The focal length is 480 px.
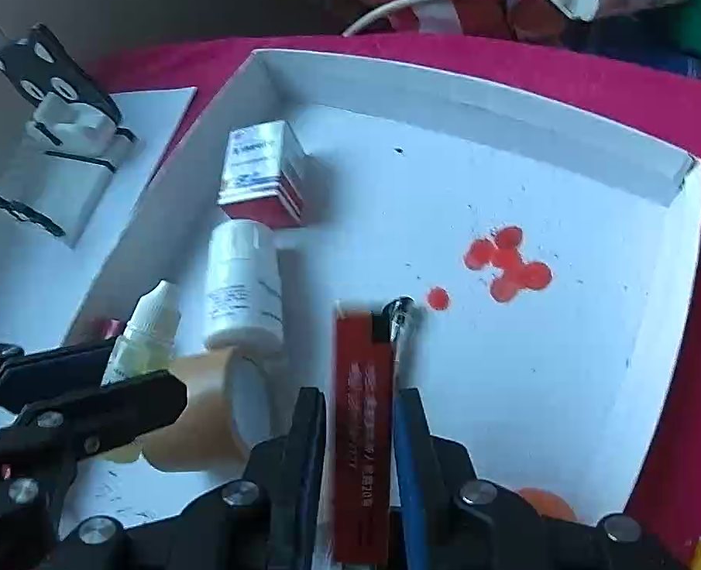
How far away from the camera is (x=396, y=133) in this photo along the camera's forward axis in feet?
0.820

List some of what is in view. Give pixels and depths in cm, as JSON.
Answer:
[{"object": "dropper bottle", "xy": [149, 331], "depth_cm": 13.7}, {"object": "slim red box", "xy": [362, 435], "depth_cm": 11.9}, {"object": "tape roll", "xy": [215, 412], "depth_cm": 16.8}]

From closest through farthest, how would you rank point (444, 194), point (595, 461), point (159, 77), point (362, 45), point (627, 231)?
point (595, 461)
point (627, 231)
point (444, 194)
point (362, 45)
point (159, 77)

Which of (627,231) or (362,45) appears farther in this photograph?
(362,45)

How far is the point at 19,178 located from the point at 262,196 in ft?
0.916

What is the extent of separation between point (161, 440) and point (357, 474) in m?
0.096

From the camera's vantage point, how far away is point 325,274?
0.230 meters

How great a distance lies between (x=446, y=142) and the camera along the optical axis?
239mm

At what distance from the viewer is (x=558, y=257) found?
0.662 ft

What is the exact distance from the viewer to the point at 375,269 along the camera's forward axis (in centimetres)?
22.3

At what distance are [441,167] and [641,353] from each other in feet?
0.436

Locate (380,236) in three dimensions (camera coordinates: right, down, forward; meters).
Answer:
(0.015, -0.023, 0.229)

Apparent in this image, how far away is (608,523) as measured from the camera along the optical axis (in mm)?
67

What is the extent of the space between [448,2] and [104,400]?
0.283m

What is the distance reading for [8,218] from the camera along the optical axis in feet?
1.066

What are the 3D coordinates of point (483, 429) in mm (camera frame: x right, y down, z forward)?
(54, 60, 184)

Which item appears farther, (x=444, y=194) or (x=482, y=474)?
(x=444, y=194)

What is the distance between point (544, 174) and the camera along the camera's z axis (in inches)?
8.56
